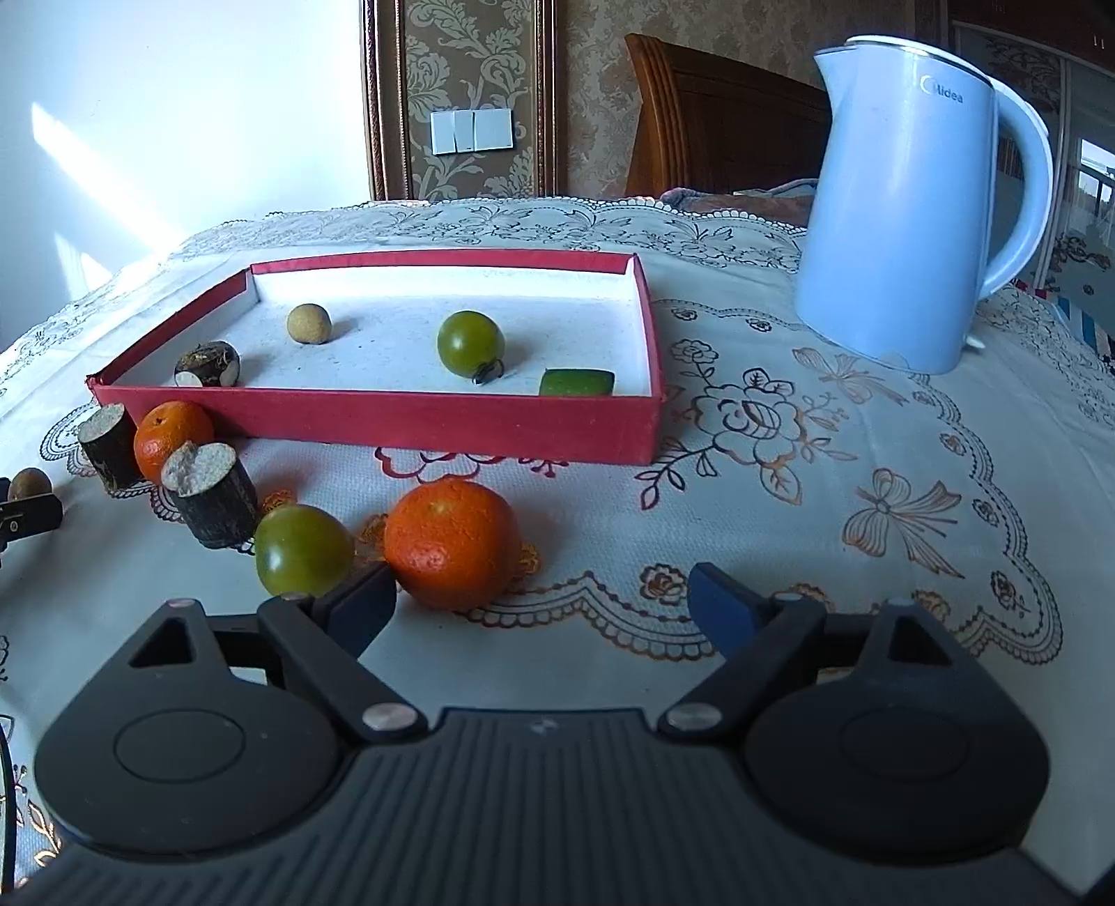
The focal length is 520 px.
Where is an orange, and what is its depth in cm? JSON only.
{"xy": [451, 536], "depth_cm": 14.8}
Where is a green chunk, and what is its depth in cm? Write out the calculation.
Position in the image: (559, 382)
Edge pixels: (540, 382), (614, 382)
Size in pixels = 614 - 540 = 74 px
Actual size ≈ 3.0 cm
Distance = focal length · actual size / size in pixels = 520 · 3.0 / 74 = 21.1 cm
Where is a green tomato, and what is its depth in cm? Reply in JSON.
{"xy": [304, 552], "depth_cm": 14.7}
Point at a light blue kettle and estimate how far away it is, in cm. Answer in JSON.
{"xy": [896, 272], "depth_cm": 27.2}
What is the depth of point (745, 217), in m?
0.57
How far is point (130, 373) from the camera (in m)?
0.26
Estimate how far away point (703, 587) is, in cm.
12.1
